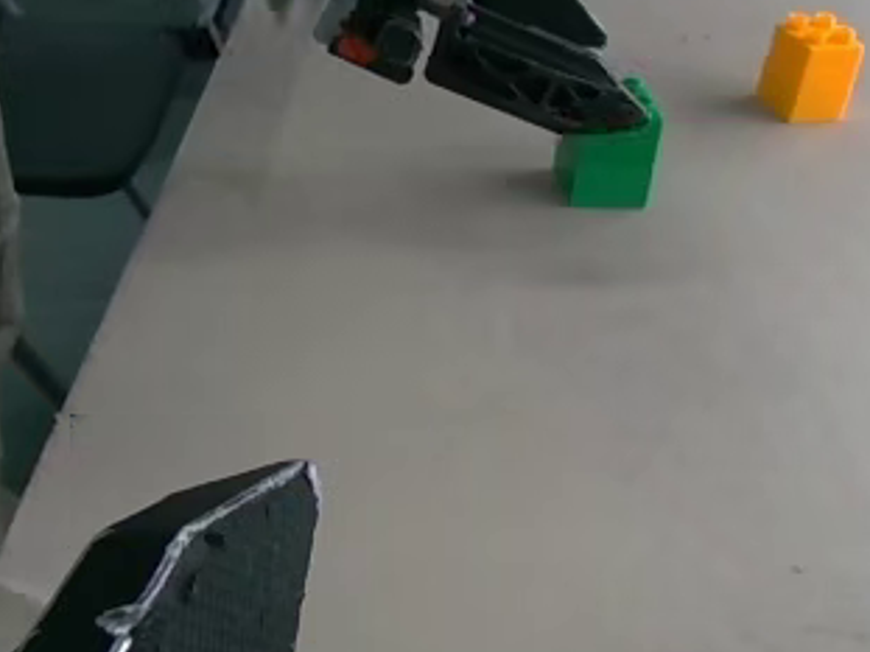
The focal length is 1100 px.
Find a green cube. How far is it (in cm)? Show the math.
Position in the image: (602, 172)
Edges: (558, 144), (658, 144)
Apparent span = 658 − 558 = 100 px
Actual span ≈ 3.7 cm
Depth = focal length × actual span / apparent span = 1100 × 3.7 / 100 = 40.7 cm
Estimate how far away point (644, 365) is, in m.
0.342
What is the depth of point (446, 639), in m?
0.249
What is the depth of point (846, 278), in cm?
40.2
